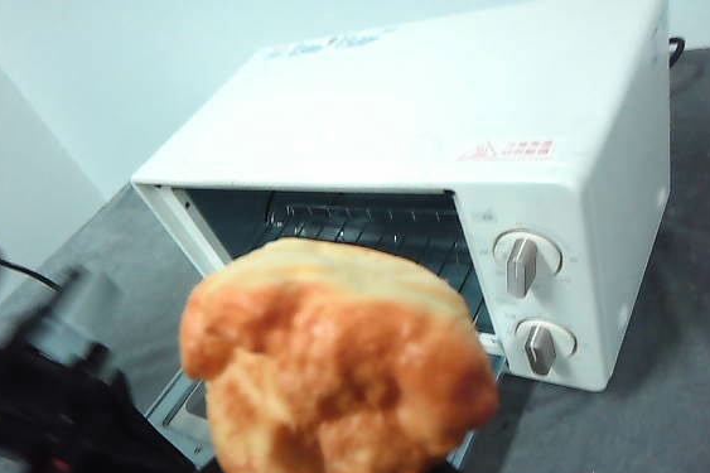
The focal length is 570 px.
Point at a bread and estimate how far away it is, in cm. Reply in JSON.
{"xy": [337, 353], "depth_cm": 7.7}
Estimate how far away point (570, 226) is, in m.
0.28
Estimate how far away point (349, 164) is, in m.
0.35
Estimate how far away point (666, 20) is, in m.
0.36
